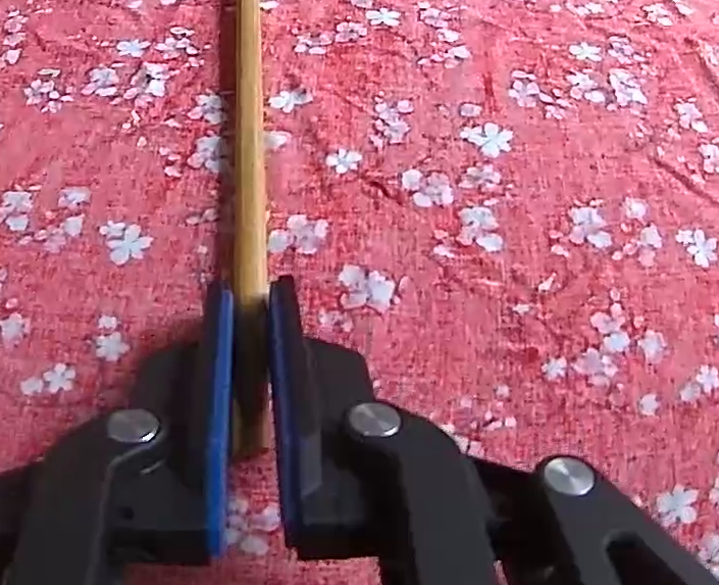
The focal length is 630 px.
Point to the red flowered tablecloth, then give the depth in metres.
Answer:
[609,150], 0.158 metres

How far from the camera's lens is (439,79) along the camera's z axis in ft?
0.55

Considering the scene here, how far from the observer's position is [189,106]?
0.16 meters

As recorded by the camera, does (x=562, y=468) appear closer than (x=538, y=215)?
Yes

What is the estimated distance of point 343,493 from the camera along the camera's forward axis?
7.6cm

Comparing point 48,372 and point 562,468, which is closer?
point 562,468

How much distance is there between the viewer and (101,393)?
0.395 ft

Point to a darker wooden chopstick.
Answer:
[250, 78]

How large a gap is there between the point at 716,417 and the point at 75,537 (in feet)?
0.41

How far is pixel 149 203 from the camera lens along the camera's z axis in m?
0.14

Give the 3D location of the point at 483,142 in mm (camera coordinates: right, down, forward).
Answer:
(33, -37, 156)

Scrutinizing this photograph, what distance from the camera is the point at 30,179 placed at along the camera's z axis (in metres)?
0.14

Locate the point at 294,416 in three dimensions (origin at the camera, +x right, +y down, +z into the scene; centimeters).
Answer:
(-0.8, 1.7, 8.4)

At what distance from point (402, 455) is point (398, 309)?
0.194 ft

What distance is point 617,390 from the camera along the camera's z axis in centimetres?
12.7

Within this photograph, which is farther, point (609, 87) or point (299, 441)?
point (609, 87)

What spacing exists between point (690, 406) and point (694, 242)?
0.144ft

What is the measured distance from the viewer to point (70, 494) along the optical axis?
64 mm
